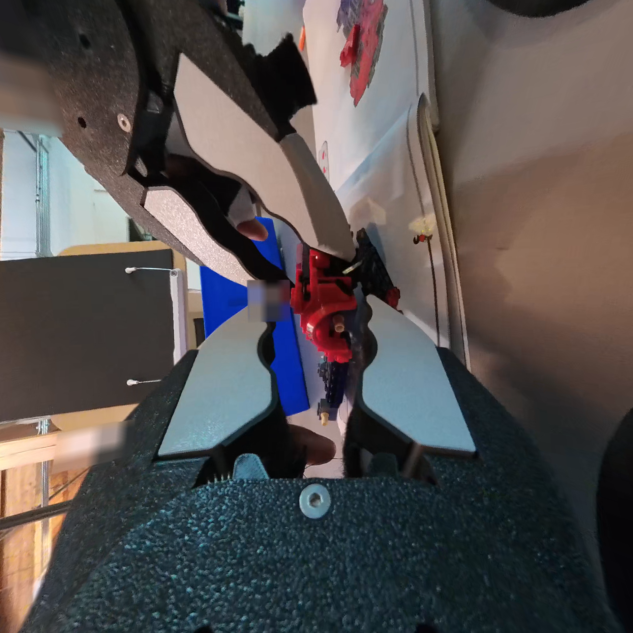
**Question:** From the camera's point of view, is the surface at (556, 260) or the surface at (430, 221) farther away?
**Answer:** The surface at (430, 221).

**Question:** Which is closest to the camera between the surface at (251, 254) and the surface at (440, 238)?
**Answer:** The surface at (440, 238).

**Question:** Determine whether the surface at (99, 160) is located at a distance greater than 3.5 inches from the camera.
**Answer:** Yep.

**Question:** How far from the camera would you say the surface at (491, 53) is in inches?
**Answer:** 3.6 inches.

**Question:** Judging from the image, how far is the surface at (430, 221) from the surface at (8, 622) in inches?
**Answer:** 223.0 inches.

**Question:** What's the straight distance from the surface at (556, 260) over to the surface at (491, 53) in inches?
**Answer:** 3.0 inches.

